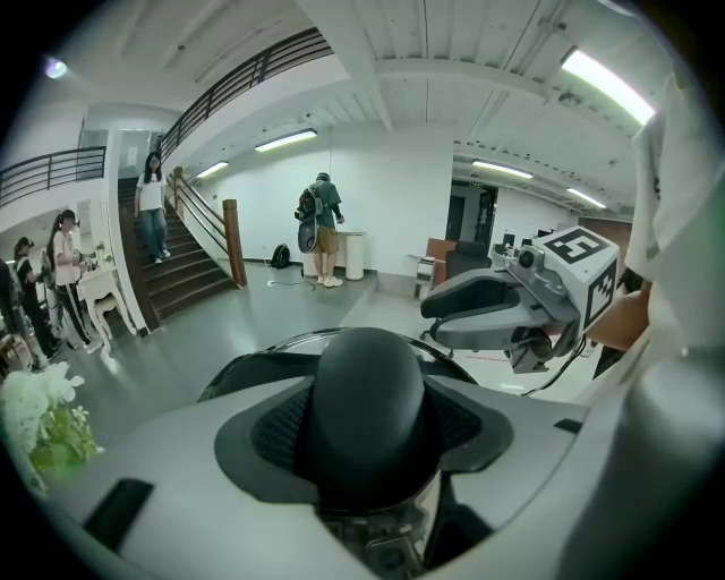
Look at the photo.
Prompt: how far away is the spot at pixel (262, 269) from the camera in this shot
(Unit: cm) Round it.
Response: ~310 centimetres.

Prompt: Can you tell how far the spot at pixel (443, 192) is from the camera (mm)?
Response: ~2297 millimetres.

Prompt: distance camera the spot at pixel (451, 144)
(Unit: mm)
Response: ~1974 millimetres.

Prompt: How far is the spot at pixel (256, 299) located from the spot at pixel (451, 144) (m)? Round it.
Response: ~3.61 metres.

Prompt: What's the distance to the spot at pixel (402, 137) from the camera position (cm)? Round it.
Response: ~211 centimetres.

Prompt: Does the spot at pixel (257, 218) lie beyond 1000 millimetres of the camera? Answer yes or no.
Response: Yes.

